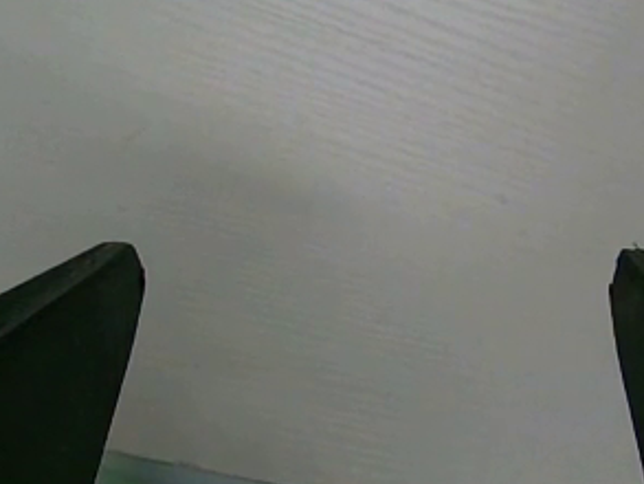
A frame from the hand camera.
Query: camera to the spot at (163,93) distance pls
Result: 32.4 centimeters.
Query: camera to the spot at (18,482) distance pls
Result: 11.2 centimeters.
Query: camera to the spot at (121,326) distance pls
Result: 14.8 centimeters.
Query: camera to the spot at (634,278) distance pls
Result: 13.4 centimeters.
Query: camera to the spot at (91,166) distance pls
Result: 32.5 centimeters.
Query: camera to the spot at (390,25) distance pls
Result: 32.9 centimeters.
